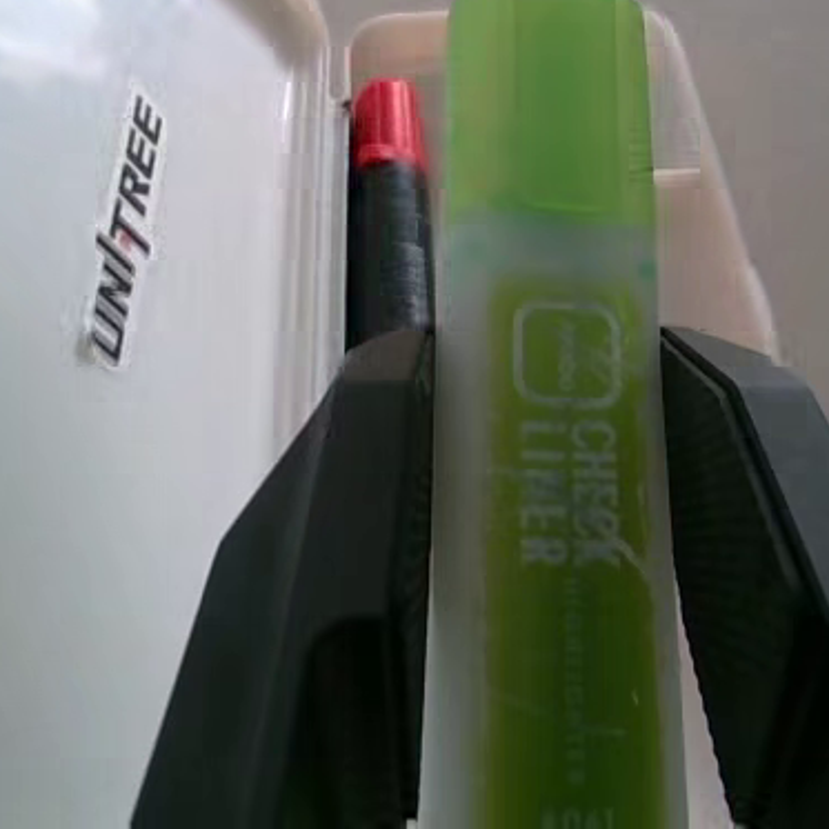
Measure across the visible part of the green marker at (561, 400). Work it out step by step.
Real size ≈ 2.2 cm
Opposite edges: (436, 400), (661, 400)
Size in the image = 661 - 436 = 225 px
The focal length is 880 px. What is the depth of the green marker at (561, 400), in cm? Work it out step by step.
Distance from the camera = focal length * real size / size in the image = 880 * 2.2 / 225 = 8.6 cm
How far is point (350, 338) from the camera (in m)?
0.173
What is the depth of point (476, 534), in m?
0.081
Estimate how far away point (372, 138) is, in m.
0.196
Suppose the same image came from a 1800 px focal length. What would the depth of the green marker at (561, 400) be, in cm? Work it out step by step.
Distance from the camera = focal length * real size / size in the image = 1800 * 2.2 / 225 = 17.6 cm
